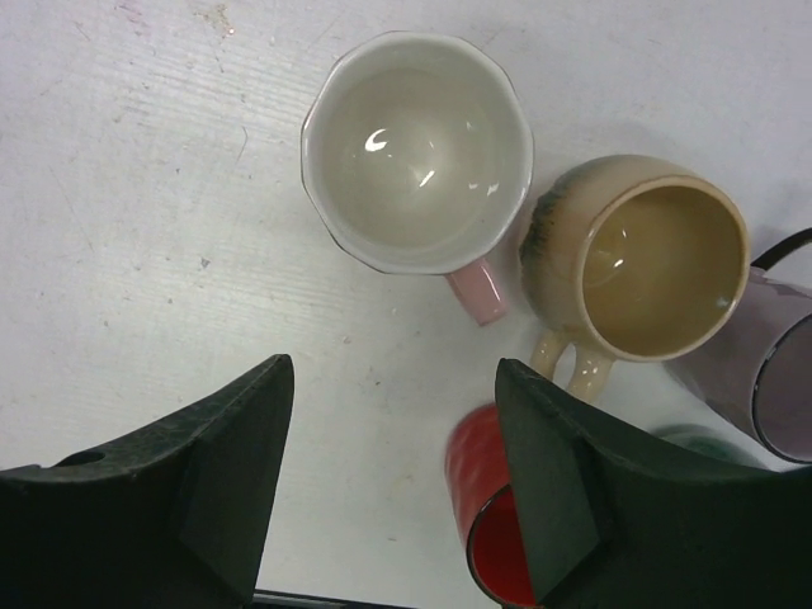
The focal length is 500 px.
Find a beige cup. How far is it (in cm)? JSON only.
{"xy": [636, 248], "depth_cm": 28.9}
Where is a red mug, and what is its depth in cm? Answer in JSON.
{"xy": [477, 476], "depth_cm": 27.0}
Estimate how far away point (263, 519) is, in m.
0.118
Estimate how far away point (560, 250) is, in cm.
22.5
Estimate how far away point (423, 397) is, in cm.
32.0
